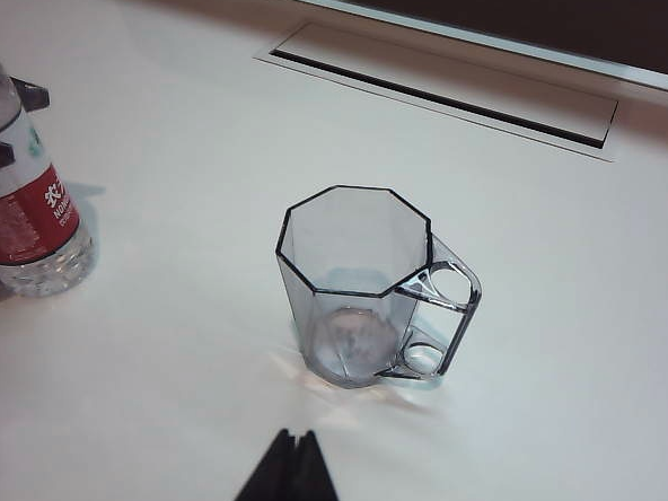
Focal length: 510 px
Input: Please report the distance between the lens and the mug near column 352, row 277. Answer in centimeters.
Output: 32.3
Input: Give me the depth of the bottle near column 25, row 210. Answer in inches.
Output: 12.2
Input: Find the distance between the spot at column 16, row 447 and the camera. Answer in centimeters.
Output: 29.0
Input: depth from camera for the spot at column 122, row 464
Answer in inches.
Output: 11.1
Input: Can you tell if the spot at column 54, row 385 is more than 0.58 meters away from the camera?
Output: no
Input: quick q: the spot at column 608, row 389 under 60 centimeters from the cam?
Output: yes
